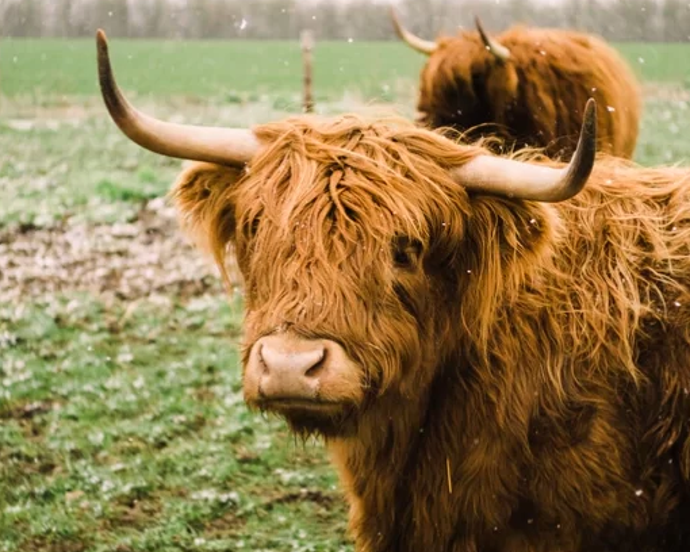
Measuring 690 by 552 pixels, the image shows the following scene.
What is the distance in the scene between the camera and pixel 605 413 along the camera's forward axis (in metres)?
2.57

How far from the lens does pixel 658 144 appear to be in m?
4.74

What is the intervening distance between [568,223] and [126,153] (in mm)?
4636

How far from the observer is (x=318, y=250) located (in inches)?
91.4

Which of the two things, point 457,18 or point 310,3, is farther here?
point 457,18

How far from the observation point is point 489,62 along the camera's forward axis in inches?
205

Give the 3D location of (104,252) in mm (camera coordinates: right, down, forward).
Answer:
(-1622, -170, 6872)

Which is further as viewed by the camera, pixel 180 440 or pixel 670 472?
pixel 180 440

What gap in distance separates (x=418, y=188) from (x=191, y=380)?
366 centimetres

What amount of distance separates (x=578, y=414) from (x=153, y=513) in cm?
268

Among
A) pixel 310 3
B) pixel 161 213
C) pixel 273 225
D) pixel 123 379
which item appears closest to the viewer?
pixel 273 225

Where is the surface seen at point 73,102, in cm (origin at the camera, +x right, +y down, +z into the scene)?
(-129, -84, 483)

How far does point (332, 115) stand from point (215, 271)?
4472mm

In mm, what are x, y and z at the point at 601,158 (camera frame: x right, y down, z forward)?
(823, -376, 3005)

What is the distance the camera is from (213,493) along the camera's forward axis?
4.81 meters

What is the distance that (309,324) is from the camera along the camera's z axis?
88.0 inches

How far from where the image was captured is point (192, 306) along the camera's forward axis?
6.75m

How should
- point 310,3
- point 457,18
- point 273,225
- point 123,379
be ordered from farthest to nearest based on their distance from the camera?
1. point 123,379
2. point 457,18
3. point 310,3
4. point 273,225

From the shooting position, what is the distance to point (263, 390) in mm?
2159

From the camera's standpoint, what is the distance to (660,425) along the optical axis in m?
2.56

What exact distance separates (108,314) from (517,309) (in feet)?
14.0

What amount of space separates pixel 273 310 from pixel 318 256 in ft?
0.54
